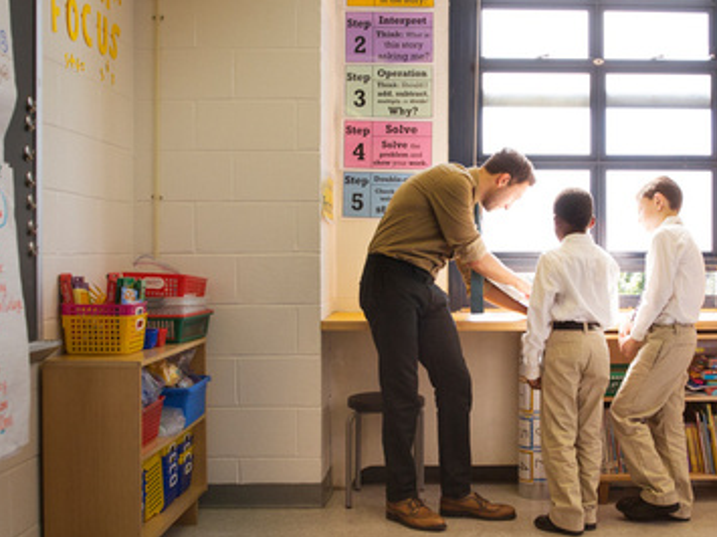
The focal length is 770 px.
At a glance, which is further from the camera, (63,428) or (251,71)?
(251,71)

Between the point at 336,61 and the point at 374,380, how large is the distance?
1.63m

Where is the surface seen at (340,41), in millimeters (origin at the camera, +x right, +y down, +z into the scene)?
(-79, -1160, 4000)

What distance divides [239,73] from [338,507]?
2043 mm

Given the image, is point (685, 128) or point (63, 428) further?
point (685, 128)

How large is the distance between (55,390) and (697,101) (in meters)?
3.38

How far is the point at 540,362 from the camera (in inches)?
126

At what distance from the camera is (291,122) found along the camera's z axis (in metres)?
3.61

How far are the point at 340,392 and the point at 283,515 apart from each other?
72 centimetres

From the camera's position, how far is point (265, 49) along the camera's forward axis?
362 cm

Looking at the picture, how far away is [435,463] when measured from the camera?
13.2ft

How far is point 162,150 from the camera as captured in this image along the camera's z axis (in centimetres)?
367

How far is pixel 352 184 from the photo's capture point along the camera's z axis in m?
4.04

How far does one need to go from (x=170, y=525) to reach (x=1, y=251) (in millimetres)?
1392

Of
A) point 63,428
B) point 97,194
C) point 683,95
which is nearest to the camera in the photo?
point 63,428

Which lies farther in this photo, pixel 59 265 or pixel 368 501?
pixel 368 501

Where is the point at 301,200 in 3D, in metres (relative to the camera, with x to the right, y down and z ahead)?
(-0.24, -0.31, 3.59)

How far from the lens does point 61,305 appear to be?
9.62 ft

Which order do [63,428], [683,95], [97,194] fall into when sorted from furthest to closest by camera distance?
[683,95] → [97,194] → [63,428]

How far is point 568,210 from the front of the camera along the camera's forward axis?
319 cm

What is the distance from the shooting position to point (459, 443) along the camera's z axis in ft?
11.1

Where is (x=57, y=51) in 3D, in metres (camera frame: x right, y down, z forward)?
(-1.06, -0.78, 2.96)

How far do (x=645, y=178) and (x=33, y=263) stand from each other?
294 cm
